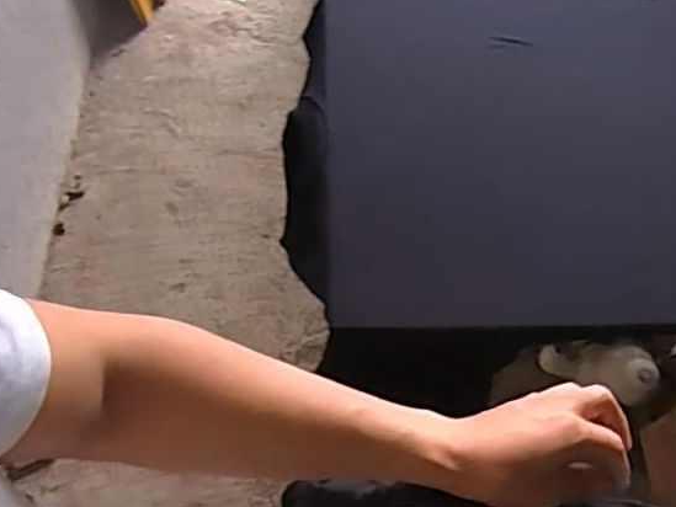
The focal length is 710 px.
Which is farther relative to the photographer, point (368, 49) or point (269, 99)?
point (269, 99)

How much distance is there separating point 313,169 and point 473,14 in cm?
27.4

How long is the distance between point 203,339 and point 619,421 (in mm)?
294

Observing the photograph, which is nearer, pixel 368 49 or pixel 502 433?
pixel 502 433

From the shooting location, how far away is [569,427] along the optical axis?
463mm

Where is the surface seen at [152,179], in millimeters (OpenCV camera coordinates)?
(-444, -181, 1707)

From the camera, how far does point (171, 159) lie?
1.724 meters

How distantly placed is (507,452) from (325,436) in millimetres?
117

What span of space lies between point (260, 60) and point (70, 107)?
1.648ft

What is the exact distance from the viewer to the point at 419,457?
17.77 inches

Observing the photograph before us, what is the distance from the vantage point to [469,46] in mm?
752

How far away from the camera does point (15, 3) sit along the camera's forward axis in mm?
1341

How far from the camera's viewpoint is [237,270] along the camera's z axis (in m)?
1.585

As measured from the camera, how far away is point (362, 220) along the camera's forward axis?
0.643 meters

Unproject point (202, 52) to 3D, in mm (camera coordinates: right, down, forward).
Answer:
(-364, -545, 1902)

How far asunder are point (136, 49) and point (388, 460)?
5.418 feet

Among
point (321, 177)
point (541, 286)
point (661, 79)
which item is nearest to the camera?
point (541, 286)

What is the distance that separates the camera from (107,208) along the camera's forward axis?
166.0 centimetres

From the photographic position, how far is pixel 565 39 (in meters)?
0.755

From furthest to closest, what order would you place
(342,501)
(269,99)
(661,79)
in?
(269,99) > (661,79) > (342,501)

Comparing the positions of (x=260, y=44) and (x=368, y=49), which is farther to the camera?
(x=260, y=44)

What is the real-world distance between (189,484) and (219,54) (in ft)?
3.613

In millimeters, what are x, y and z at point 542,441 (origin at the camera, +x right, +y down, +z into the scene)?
(130, 118, 458)
